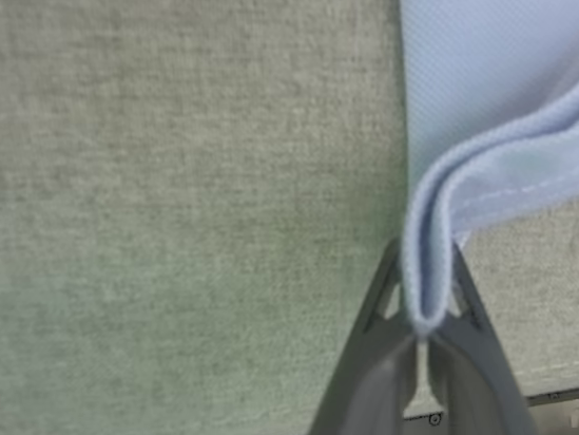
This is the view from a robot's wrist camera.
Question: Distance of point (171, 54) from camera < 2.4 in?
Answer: Nope

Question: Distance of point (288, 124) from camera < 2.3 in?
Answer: Nope

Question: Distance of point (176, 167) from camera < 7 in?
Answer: Yep

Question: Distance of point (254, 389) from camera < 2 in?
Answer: Nope

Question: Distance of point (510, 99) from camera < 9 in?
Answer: Yep

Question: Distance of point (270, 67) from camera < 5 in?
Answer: Yep

